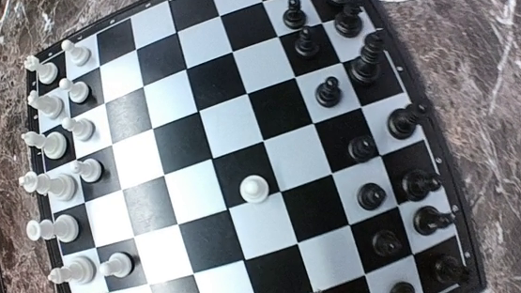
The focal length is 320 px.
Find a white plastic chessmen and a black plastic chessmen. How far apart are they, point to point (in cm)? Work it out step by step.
White plastic chessmen: pixel (253, 186), depth ≈ 17.8 cm
Black plastic chessmen: pixel (293, 17), depth ≈ 19.6 cm
Offset in the image plane ≈ 10.8 cm
Depth offset = 19.6 - 17.8 = 1.8 cm
Distance = sqrt(offset in the image plane^2 + depth offset^2) = sqrt(10.8^2 + 1.8^2) = 10.9 cm
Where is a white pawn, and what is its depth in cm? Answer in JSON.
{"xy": [79, 53], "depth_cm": 21.4}
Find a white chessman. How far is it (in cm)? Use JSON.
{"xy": [47, 71], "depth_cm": 21.5}
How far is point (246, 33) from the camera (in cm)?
20.7
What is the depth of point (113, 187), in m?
0.198
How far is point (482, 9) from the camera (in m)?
0.206
